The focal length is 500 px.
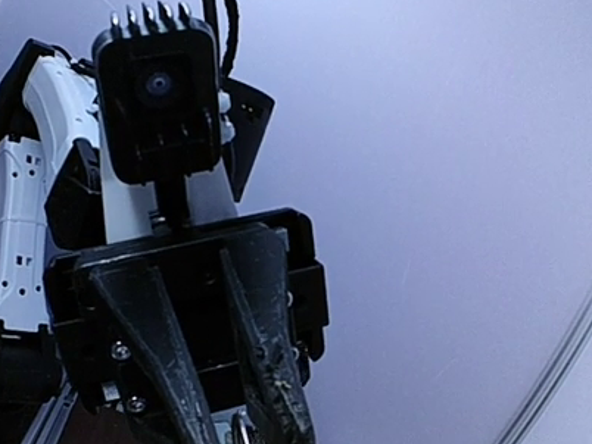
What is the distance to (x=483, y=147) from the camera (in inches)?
26.26

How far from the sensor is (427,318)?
2.342ft

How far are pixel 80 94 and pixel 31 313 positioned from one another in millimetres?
202

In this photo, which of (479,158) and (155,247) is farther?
(479,158)

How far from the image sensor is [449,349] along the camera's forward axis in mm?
732

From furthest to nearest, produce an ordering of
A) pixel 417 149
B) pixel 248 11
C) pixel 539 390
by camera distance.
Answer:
pixel 539 390, pixel 417 149, pixel 248 11

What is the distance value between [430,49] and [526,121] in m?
0.18

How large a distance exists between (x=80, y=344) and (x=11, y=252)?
302 millimetres

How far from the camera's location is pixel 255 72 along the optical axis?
0.59 m

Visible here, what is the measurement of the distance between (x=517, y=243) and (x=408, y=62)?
0.32m

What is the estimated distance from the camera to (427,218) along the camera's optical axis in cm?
67.8

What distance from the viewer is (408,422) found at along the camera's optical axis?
2.469ft

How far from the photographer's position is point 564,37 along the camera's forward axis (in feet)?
2.12

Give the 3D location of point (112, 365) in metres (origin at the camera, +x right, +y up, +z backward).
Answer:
(-0.060, -0.048, -0.153)

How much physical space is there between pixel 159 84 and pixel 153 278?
0.191 ft

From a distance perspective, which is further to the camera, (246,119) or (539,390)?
(539,390)

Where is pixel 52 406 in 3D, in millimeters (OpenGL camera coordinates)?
(-294, -229, -532)

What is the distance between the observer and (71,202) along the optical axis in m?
0.27

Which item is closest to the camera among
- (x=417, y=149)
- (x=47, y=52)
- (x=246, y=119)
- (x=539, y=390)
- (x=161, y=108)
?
(x=161, y=108)

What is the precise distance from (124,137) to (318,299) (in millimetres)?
102

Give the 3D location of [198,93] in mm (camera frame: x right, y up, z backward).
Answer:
(-29, 39, -145)

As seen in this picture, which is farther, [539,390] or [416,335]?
[539,390]

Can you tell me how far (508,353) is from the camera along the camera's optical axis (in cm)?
75.4
